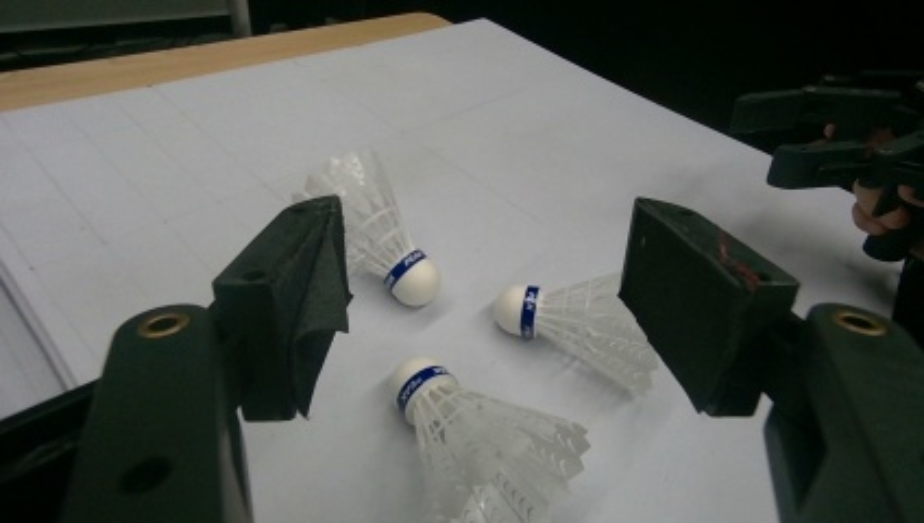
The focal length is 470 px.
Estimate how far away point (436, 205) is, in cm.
31.1
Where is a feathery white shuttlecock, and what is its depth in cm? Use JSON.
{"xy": [382, 253], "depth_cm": 23.3}
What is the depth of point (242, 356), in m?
0.073
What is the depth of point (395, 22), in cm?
59.6
